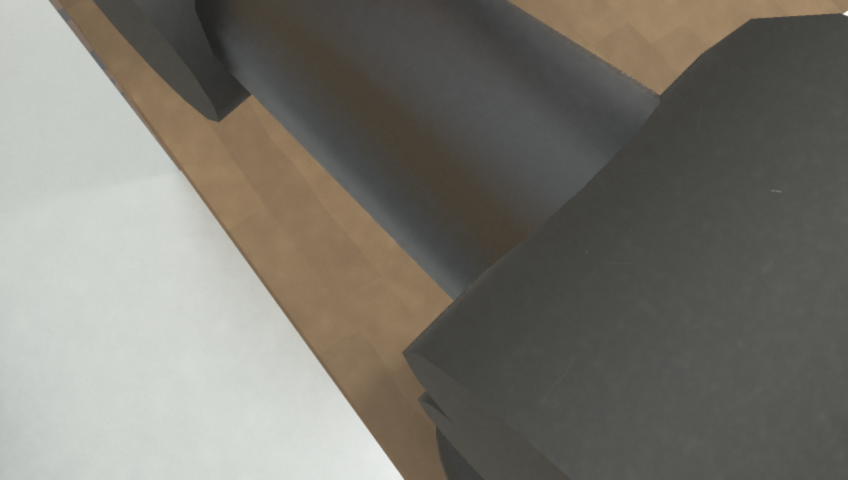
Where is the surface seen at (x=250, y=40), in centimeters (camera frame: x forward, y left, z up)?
(25.8, 5.7, 6.5)

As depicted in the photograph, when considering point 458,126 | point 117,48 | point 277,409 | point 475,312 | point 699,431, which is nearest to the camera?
point 699,431

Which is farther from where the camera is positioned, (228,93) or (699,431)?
(228,93)

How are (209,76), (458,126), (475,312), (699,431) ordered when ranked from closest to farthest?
(699,431), (475,312), (458,126), (209,76)

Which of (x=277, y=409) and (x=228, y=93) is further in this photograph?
(x=277, y=409)

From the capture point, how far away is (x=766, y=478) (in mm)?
128

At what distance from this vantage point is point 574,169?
175 mm

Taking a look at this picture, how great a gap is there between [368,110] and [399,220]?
0.031m

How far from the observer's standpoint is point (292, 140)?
45.4cm

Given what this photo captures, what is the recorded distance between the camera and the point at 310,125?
0.784ft

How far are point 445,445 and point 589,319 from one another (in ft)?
0.798

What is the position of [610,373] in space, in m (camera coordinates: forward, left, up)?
(0.136, -0.032, -0.023)

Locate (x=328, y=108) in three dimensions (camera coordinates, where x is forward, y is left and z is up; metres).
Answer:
(0.229, 0.028, 0.038)

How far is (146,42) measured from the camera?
12.81 inches

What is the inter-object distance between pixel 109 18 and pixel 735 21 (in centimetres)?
35.5

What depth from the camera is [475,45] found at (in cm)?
20.6

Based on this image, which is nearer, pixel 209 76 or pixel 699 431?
pixel 699 431

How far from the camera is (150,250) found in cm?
111.1

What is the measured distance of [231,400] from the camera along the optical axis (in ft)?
3.443

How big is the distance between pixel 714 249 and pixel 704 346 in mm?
19

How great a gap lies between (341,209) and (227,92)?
13.9cm

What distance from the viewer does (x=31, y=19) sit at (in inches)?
48.09
